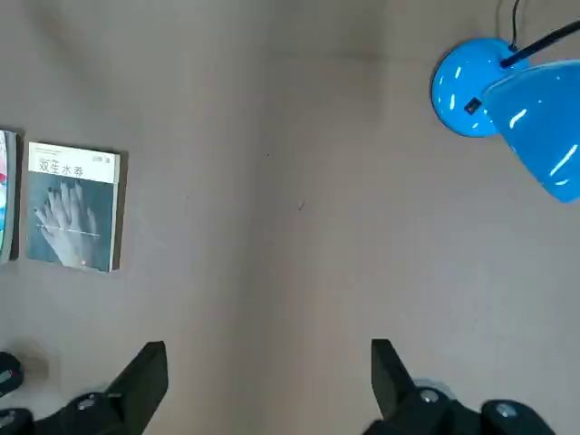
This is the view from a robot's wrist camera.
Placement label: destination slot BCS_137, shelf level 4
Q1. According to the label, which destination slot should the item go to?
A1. BCS_137

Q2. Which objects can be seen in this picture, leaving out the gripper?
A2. A desk lamp, a book with a hand on its cover, and part of another book or magazine at the edge

Q3. Tell me the distance from the viewpoint to point 371,73.
A3. 21.0 inches.

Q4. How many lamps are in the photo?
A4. One

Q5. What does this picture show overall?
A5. A plain greyish-beige surface with a shiny blue lamp at the upper right, a book with a hand on its cover at the left beside a partly visible one, and black gripper jaws along the bottom.

